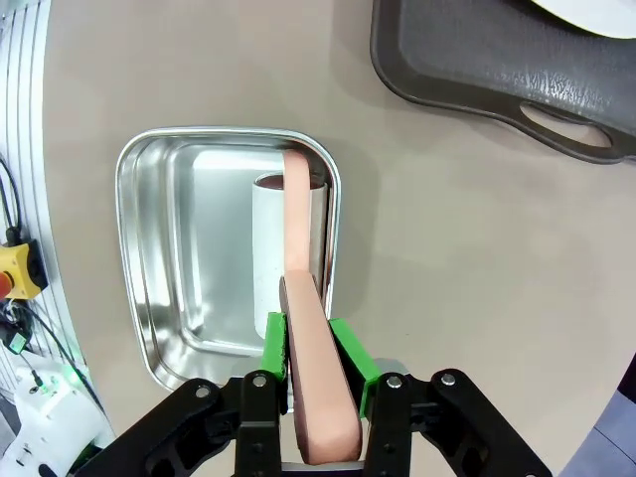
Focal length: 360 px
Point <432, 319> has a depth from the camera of 10.4 in.
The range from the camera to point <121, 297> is 10.7 in.
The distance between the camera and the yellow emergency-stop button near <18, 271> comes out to 15.1 in.
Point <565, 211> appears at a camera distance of 8.9 in.
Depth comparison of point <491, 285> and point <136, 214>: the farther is point <491, 285>.
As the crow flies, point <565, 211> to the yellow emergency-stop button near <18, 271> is 25.2 in.
